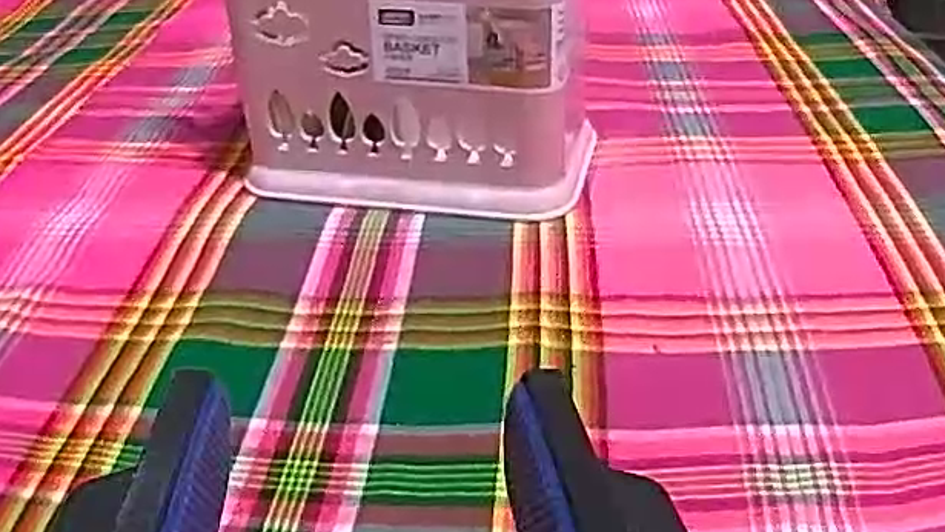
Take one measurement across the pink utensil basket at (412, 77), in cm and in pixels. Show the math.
Real size ≈ 14.3 cm
Opposite edges: (231, 35), (583, 27)
Apparent size = √((583 - 231)² + (35 - 27)²) = 352 px
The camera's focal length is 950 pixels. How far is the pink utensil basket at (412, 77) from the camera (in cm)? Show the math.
Distance = focal length · real size / apparent size = 950 · 14.3 / 352 = 38.6 cm
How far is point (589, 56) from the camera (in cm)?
53.4
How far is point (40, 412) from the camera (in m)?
0.290
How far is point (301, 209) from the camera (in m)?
0.397
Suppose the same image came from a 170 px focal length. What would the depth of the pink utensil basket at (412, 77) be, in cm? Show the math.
Distance = focal length · real size / apparent size = 170 · 14.3 / 352 = 6.9 cm
